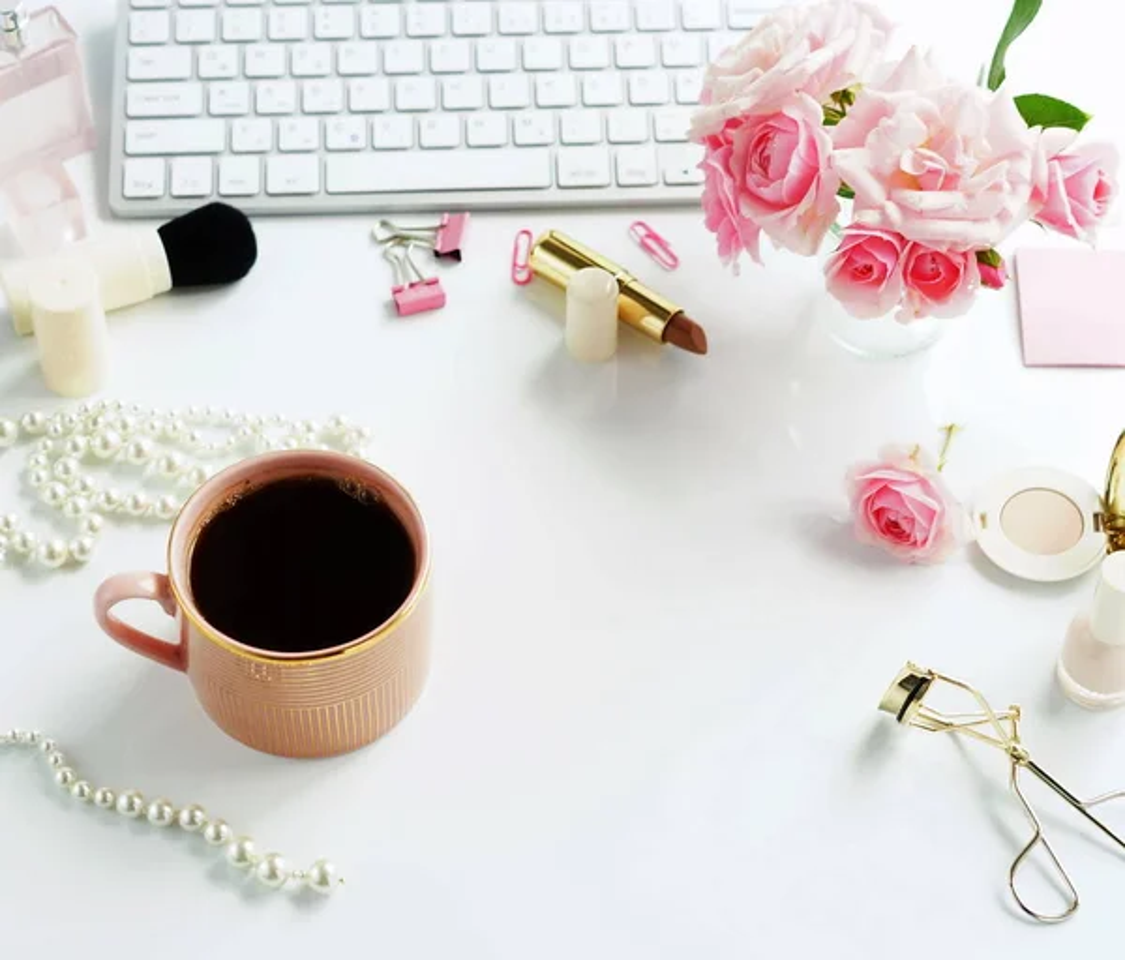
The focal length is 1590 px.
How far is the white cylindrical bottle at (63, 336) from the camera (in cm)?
77.1
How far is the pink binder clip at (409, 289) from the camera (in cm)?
83.6
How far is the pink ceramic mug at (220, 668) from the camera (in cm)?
63.9
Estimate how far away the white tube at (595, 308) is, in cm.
80.2
